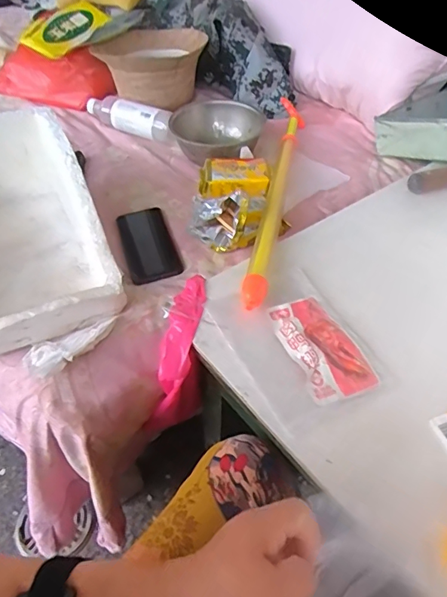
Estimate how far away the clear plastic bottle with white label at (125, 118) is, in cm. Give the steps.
Opposite edges: (86, 105), (169, 128)
True span ≈ 17.7 cm
Span in the image = √((169 − 86)² + (128 − 105)²) = 86 px
Focal length ≈ 470 px
Depth = focal length × true span ÷ span in the image = 470 × 17.7 ÷ 86 = 96.7 cm
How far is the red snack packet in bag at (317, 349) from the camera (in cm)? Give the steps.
Opposite edges: (291, 301), (350, 397)
True span ≈ 12.7 cm
Span in the image = √((350 − 291)² + (397 − 301)²) = 113 px
Depth = focal length × true span ÷ span in the image = 470 × 12.7 ÷ 113 = 52.8 cm
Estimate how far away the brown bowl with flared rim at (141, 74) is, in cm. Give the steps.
Opposite edges: (89, 49), (204, 48)
True span ≈ 25.2 cm
Span in the image = √((204 − 89)² + (49 − 48)²) = 115 px
Depth = focal length × true span ÷ span in the image = 470 × 25.2 ÷ 115 = 103.0 cm
